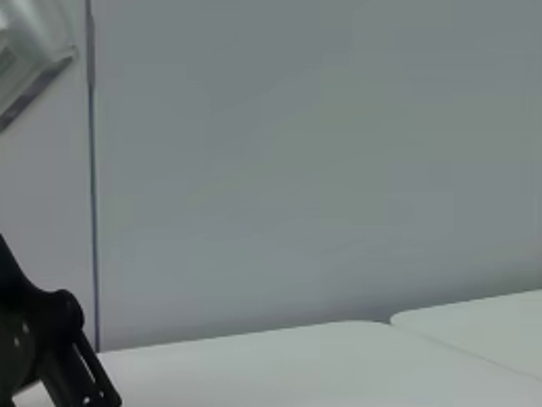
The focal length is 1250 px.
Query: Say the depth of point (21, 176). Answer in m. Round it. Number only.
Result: 0.86
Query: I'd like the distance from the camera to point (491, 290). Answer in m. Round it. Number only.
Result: 1.05
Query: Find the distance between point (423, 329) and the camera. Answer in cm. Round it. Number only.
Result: 92
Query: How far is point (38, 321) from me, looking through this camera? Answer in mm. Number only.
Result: 554
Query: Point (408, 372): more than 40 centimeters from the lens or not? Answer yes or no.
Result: Yes
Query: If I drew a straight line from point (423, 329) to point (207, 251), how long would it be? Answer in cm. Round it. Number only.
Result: 17
